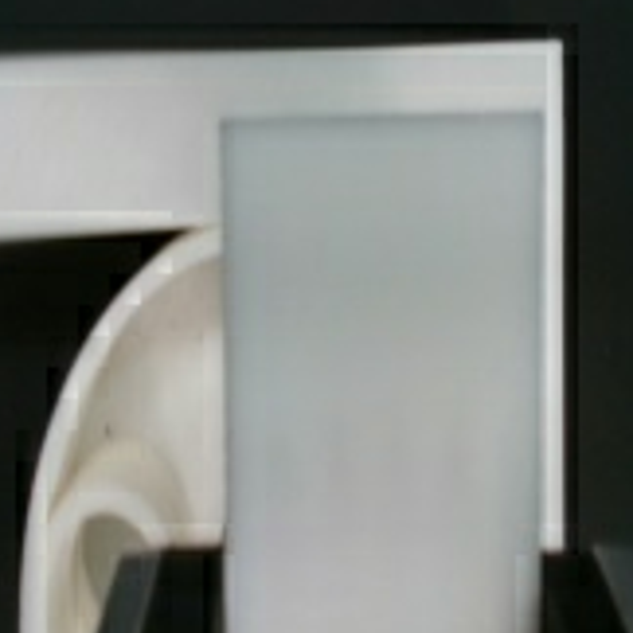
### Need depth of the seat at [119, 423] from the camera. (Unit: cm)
approximately 15.7 centimetres

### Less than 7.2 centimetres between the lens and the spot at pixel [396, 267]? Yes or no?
no

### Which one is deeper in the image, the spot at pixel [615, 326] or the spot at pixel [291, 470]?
the spot at pixel [615, 326]

